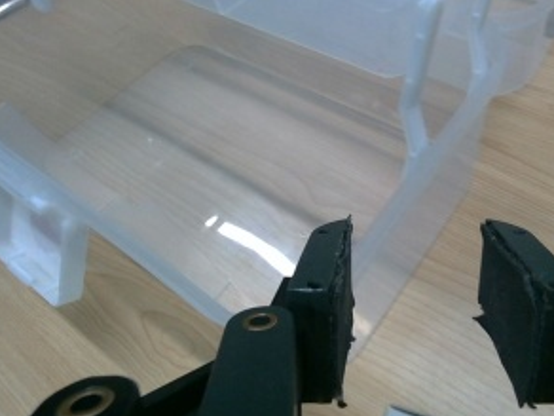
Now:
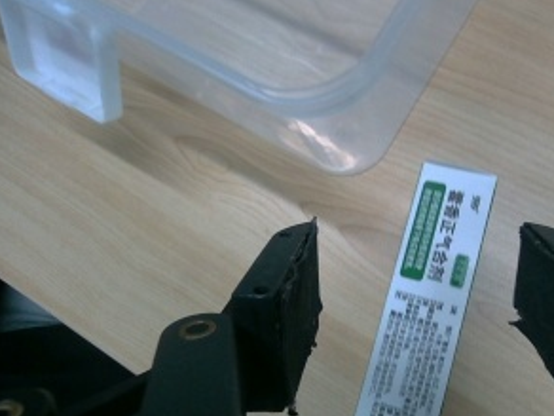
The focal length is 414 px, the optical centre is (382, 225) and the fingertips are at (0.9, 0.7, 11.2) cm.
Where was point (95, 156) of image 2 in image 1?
[53, 326]
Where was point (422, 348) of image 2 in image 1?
out of view
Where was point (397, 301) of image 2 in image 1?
out of view
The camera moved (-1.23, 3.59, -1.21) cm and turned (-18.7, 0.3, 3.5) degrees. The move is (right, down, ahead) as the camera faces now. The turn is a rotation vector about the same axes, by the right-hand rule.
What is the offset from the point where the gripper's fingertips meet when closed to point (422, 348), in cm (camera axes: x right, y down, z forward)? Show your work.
Match in image 1: out of view, so can't triangulate
Estimated depth ≈ 13.7 cm
Right of the camera = (x - centre x) · depth / focal length = (422 - 382) · 13.7 / 414 = 1.3 cm
Down from the camera = (y - centre y) · depth / focal length = (348 - 225) · 13.7 / 414 = 4.1 cm
Offset = (right, down, depth) - fingertips = (1.3, 4.1, 13.7) - (0.9, 0.7, 11.2) = (0.4, 3.4, 2.5) cm
Between the fingers? no
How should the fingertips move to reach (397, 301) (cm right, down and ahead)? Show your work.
Match in image 1: out of view, so can't triangulate
Estimated depth ≈ 14.1 cm
Right of the camera = (x - centre x) · depth / focal length = (397 - 382) · 14.1 / 414 = 0.5 cm
Down from the camera = (y - centre y) · depth / focal length = (301 - 225) · 14.1 / 414 = 2.6 cm
Offset = (right, down, depth) - fingertips = (0.5, 2.6, 14.1) - (0.9, 0.7, 11.2) = (-0.4, 1.9, 2.9) cm
Between the fingers? no
